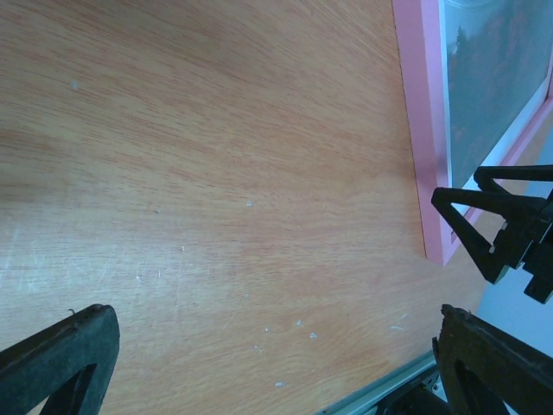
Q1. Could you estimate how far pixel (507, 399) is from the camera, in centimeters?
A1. ~6.5 cm.

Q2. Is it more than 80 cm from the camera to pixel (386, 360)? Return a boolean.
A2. False

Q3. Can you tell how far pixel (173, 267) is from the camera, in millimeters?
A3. ~169 mm.

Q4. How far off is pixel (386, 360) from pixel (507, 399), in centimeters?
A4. ~39.5 cm.

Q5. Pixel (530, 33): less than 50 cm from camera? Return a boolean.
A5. True

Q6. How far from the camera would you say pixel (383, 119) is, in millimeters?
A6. ~250 mm.

